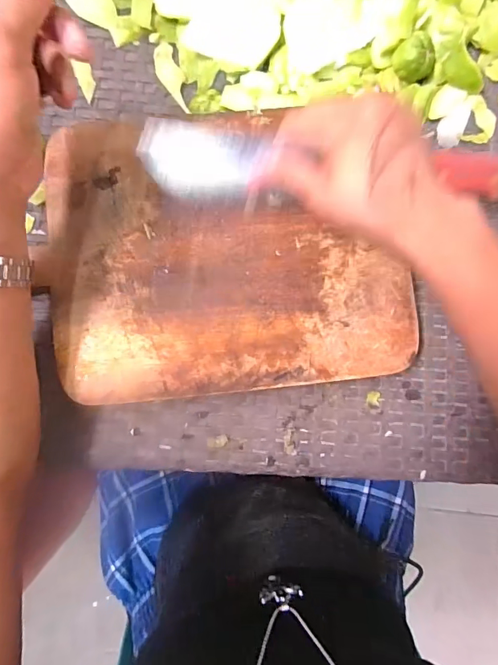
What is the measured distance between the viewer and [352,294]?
0.34 m

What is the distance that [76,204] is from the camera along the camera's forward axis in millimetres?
338

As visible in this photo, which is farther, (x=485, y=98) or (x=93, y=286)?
(x=485, y=98)

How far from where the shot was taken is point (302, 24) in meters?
0.36

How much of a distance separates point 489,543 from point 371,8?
1.18 metres

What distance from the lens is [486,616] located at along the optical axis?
3.315 ft

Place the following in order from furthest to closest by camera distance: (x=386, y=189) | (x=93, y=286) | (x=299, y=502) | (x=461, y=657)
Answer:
(x=461, y=657) > (x=299, y=502) > (x=93, y=286) > (x=386, y=189)

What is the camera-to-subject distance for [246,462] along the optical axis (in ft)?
1.16

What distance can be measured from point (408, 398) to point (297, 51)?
32.5 cm

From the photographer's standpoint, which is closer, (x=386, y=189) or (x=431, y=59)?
(x=386, y=189)

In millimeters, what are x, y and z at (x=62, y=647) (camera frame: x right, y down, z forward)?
(-476, 803, 1056)

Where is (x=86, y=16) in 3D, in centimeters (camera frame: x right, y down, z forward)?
(-15.0, -29.2, 38.2)

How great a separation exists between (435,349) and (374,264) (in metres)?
0.10

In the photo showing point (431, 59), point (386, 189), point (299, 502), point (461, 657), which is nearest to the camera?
point (386, 189)

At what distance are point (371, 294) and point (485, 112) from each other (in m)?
0.22

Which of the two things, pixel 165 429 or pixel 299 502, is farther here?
pixel 299 502

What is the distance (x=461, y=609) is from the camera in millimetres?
1034

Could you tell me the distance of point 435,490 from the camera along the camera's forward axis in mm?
1138

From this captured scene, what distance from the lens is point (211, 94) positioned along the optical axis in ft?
1.23

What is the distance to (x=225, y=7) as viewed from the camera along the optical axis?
0.38 metres

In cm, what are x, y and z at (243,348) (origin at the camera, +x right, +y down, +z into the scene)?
(-0.5, 1.3, 33.4)

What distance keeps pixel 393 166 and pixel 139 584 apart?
0.53 metres

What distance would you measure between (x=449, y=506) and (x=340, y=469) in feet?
3.13
